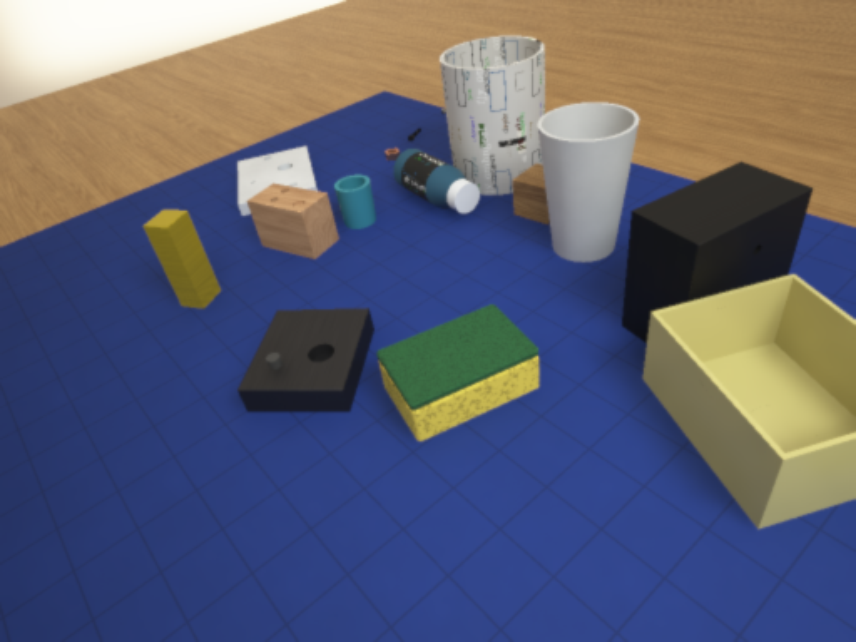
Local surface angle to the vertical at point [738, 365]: 90 deg
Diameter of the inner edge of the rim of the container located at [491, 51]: 9.3 centimetres
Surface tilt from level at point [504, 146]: 89 deg
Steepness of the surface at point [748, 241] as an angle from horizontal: 89 deg
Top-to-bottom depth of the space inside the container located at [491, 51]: 12.3 centimetres
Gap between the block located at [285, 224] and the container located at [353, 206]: 1.9 centimetres
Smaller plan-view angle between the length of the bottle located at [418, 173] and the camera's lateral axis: 55 deg
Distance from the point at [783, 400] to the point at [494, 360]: 17.8 centimetres
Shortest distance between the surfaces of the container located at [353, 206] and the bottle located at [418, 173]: 4.1 centimetres
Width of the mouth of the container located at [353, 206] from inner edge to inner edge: 2.7 centimetres
